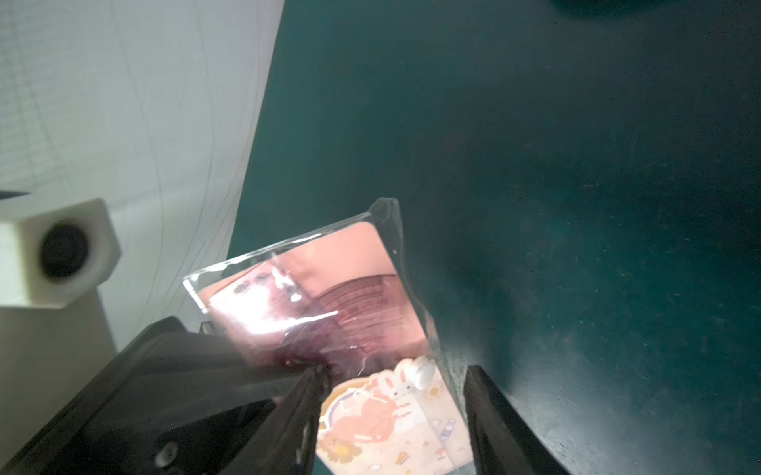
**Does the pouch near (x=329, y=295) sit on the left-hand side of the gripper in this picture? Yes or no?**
Yes.

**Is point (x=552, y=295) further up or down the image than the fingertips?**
Up.

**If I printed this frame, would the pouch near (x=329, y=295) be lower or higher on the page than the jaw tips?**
Higher.

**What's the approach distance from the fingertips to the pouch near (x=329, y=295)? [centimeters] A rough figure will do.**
3

